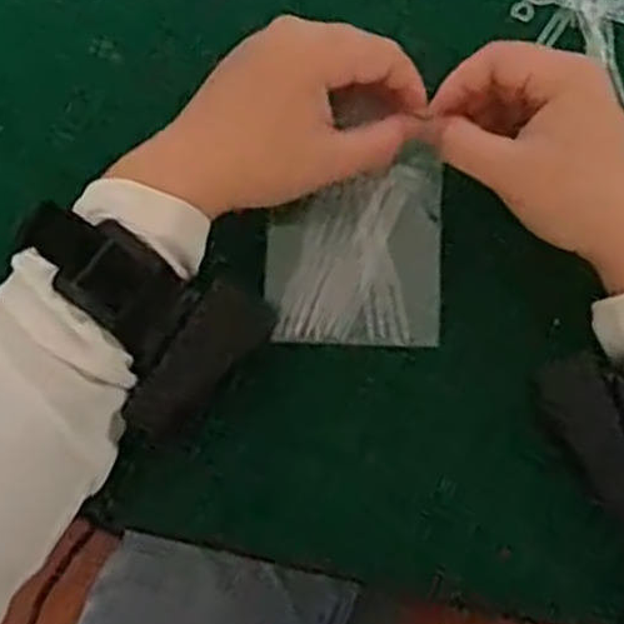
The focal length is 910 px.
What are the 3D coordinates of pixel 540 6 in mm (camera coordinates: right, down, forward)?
(126, -168, 484)

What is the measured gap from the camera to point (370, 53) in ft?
1.253

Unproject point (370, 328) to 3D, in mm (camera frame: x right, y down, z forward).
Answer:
(27, 7, 422)

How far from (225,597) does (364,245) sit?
0.772ft

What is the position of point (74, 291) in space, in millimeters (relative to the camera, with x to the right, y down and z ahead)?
(-92, -8, 364)

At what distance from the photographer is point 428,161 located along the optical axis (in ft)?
1.382

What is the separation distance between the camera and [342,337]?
0.422 m

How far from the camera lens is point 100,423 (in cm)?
37.9

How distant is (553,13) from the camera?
19.02 inches

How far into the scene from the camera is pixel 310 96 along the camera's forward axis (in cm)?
37.0

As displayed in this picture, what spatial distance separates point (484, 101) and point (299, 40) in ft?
0.303

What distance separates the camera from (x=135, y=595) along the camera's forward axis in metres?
0.555

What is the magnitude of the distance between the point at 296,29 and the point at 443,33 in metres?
0.137

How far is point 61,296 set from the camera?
361 millimetres

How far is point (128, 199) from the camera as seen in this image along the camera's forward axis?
374 mm
